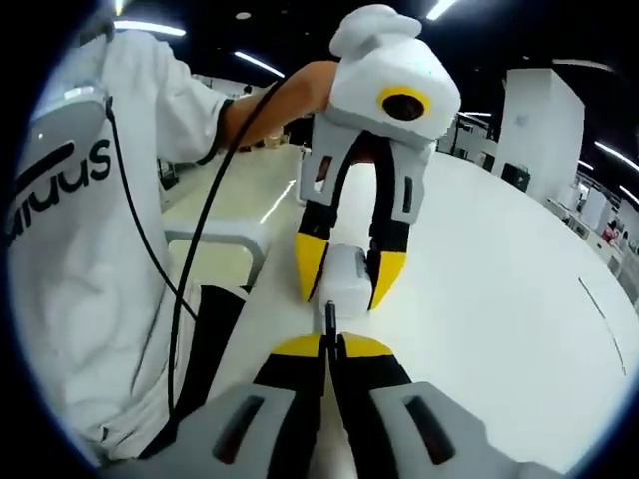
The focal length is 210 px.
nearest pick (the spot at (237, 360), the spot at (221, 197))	spot at (237, 360)
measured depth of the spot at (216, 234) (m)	0.384
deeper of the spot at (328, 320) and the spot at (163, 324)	spot at (163, 324)
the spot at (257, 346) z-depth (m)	0.126
